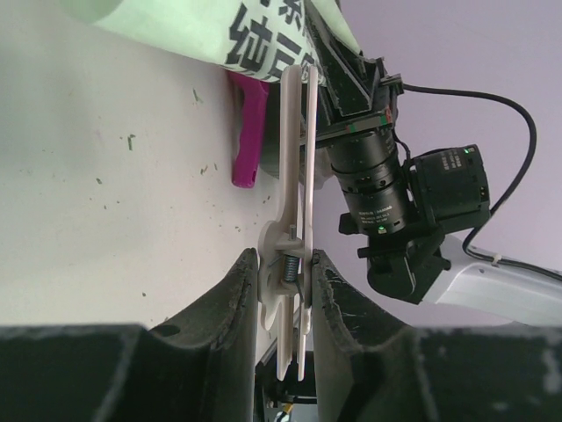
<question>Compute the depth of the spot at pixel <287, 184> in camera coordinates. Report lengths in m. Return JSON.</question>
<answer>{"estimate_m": 0.143}</answer>
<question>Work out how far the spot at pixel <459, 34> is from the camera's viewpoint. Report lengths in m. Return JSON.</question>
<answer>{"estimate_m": 0.749}</answer>
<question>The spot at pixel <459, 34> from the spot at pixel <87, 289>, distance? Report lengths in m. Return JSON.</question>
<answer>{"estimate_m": 0.815}</answer>
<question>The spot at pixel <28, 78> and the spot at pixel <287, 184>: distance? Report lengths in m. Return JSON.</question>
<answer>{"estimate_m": 0.151}</answer>
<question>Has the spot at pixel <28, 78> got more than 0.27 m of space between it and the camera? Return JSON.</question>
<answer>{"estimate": false}</answer>
